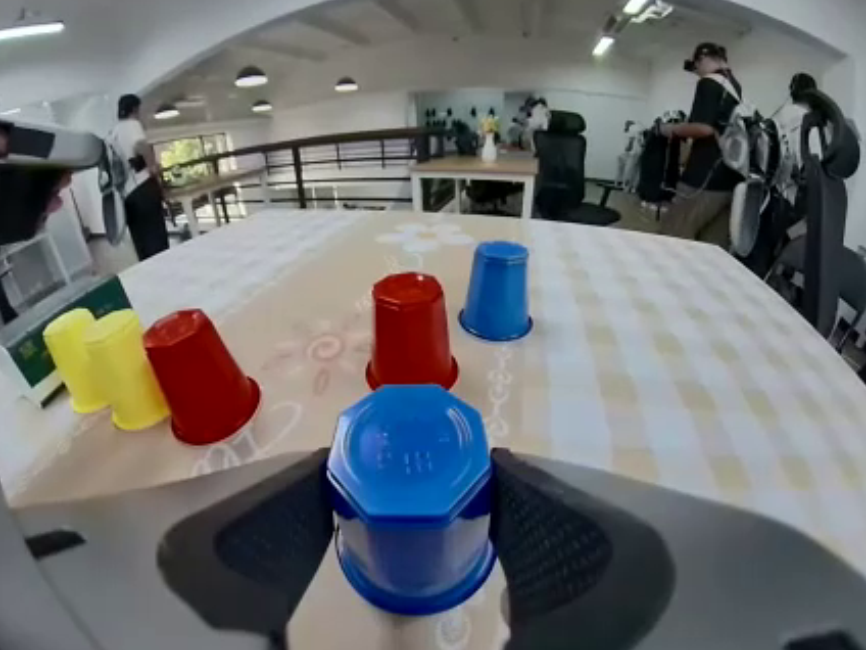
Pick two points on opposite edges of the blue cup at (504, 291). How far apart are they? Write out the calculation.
Physical size ~ 5.0 cm
Edge pixels: (468, 291), (525, 291)
Size in the image = 525 - 468 = 57 px
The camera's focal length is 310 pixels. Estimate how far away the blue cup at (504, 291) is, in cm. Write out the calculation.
Distance = focal length * physical size / size in the image = 310 * 5.0 / 57 = 27.2 cm
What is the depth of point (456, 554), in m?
0.08
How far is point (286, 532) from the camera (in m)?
0.07
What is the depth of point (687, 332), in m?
0.27
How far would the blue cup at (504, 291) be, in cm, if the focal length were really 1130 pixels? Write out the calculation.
Distance = focal length * physical size / size in the image = 1130 * 5.0 / 57 = 99.1 cm
